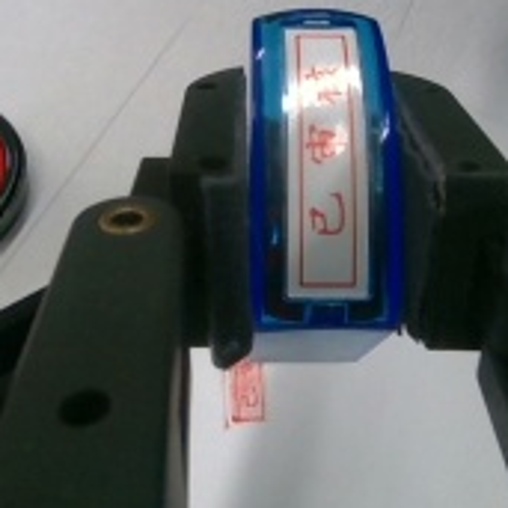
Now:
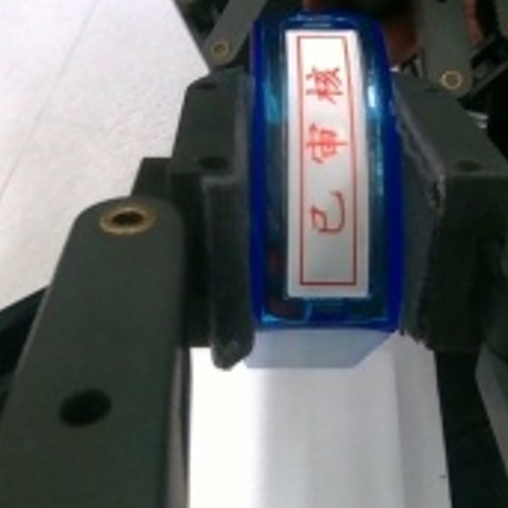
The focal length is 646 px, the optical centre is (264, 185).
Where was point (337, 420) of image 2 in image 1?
[459, 390]
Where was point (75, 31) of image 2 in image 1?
out of view
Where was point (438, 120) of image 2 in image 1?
on the gripper
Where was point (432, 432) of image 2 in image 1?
out of view
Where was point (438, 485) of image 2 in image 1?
out of view
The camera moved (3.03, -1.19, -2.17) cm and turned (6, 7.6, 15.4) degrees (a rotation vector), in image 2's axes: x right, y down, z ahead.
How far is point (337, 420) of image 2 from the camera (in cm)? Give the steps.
In image 1: (459, 390)
Lens distortion: small
Without the rotation = (459, 390) rotated by (-6, -7.6, -15.4) degrees = (430, 409)
Parallax in x = 430 - 337 = 93 px
Pixels from centre = 430 - 264 = 166 px
Depth = (focal length · move right - pixels from centre · move ahead) / parallax = (646 · 3.03 - 166 · (-2.17)) / 93 = (1957.38 - (-360.22)) / 93 = 2317.6 / 93 = 24.9 cm
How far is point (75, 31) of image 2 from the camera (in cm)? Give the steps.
In image 1: out of view, so can't triangulate
Depth by eye ≈ 39.0 cm
